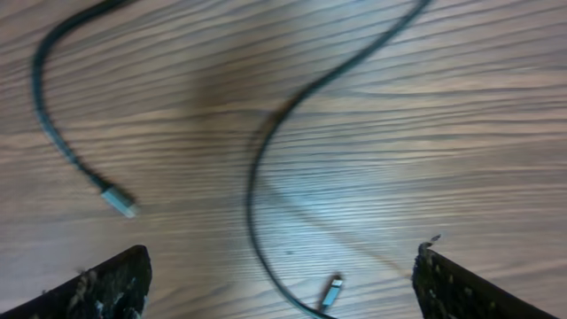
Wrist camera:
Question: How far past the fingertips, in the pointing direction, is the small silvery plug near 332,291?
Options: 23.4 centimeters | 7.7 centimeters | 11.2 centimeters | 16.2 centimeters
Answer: 11.2 centimeters

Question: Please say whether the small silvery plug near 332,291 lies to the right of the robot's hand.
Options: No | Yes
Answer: Yes

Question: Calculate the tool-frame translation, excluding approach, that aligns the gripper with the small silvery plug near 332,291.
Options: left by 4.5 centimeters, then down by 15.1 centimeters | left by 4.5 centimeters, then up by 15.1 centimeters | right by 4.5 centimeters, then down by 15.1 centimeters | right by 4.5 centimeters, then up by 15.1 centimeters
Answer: right by 4.5 centimeters, then down by 15.1 centimeters

